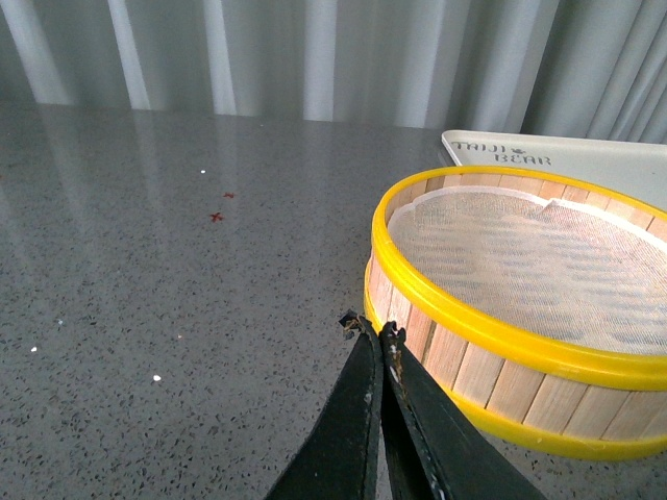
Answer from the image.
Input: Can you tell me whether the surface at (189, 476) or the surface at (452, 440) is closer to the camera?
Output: The surface at (452, 440) is the nearer one.
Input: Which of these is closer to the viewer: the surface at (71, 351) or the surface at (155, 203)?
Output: The surface at (71, 351).
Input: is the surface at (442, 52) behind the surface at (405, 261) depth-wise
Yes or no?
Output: Yes
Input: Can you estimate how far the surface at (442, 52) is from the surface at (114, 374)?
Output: Close to 58.6 cm.
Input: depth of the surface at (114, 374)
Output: 23.3 cm.
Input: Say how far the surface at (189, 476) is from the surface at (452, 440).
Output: Around 16.5 cm.
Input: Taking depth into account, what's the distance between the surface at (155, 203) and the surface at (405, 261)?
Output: About 28.8 cm apart.
